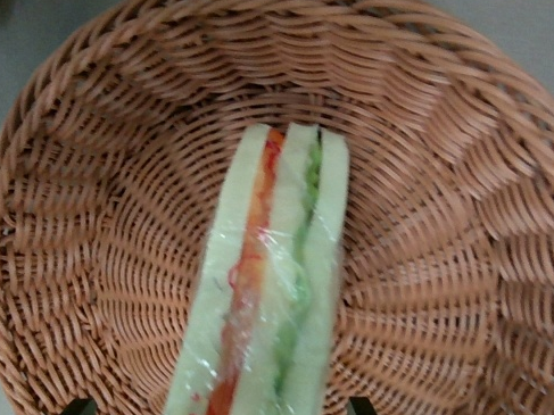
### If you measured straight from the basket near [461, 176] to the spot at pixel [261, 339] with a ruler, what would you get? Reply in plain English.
I'd say 11.4 cm.

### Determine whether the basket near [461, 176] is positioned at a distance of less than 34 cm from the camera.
yep

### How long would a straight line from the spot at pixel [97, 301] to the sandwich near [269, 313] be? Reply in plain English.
That's roughly 15.5 cm.

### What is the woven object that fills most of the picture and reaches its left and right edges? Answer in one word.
Basket

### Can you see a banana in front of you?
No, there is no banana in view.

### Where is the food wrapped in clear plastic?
The wrapped food is inside the woven basket.

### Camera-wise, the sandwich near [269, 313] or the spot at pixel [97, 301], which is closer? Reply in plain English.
That's the sandwich near [269, 313].

